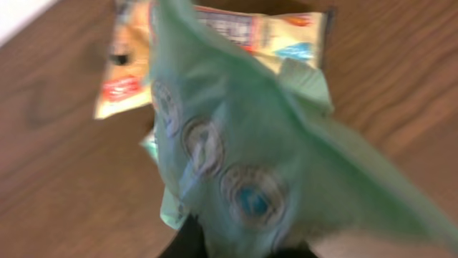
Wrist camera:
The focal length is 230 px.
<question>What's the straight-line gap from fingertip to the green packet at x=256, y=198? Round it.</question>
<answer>approx. 0.03 metres</answer>
